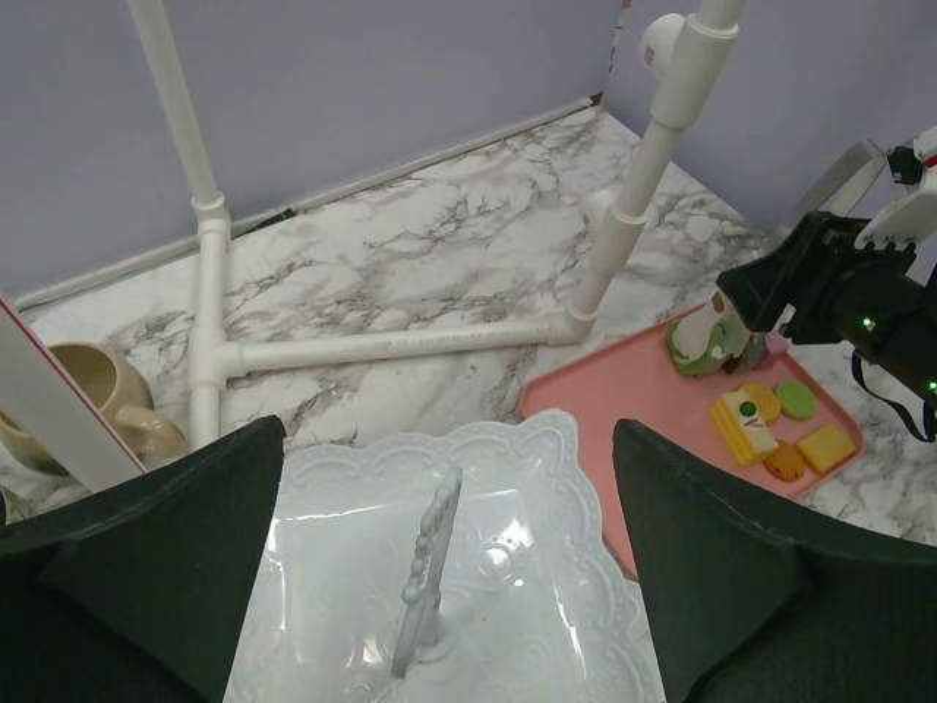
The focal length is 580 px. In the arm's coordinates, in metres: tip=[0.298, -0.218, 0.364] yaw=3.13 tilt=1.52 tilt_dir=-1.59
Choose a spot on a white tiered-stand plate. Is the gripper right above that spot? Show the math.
White tiered-stand plate: at (548, 614)
Where the gripper would land: (413, 665)
Gap right in the image ≈ 0.044 m
Gap up in the image ≈ -0.022 m (as if seen from straight overhead; perspective puts the point's pixel above the landing spot)
Image right, in the arm's axes = (cos(yaw), sin(yaw)) = (cos(3.13), sin(3.13)) = (-1.000, 0.012)
Image up, in the arm's axes = (-sin(yaw), cos(yaw)) = (-0.012, -1.000)
Move = gap right × image right + gap up × image up = 0.044 × (-1.000, 0.012) + (-0.022) × (-0.012, -1.000) = (-0.044, 0.023) m
New position = tip + move = (0.298, -0.218) + (-0.044, 0.023) = (0.254, -0.195) m
Length of the move = √((-0.044)² + 0.023²) = 0.050 m
Lined up (within 0.02 m)? 0.050 ≥ 0.02, so no
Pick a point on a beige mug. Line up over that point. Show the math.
Beige mug: at (114, 387)
Where the gripper would land: (413, 665)
Gap right in the image ≈ -0.237 m
Gap up in the image ≈ 0.168 m
Image right, in the arm's axes = (cos(yaw), sin(yaw)) = (cos(3.13), sin(3.13)) = (-1.000, 0.012)
Image up, in the arm's axes = (-sin(yaw), cos(yaw)) = (-0.012, -1.000)
Move = gap right × image right + gap up × image up = -0.237 × (-1.000, 0.012) + 0.168 × (-0.012, -1.000) = (0.235, -0.171) m
New position = tip + move = (0.298, -0.218) + (0.235, -0.171) = (0.533, -0.389) m
Length of the move = √(0.235² + (-0.171)²) = 0.291 m
Lined up already (within 0.02 m)? 0.291 ≥ 0.02, so no
